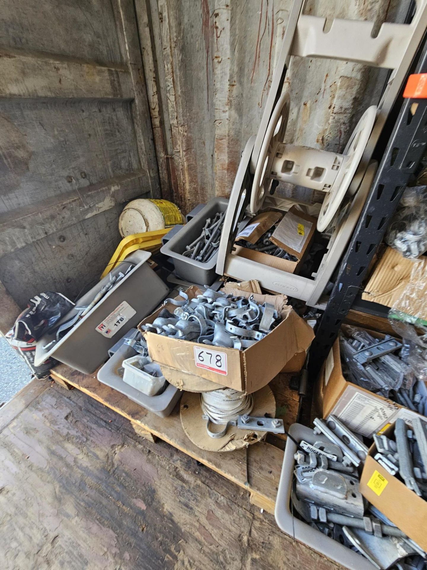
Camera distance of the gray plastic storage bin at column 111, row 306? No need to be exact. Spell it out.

Eight hundred forty-eight millimetres

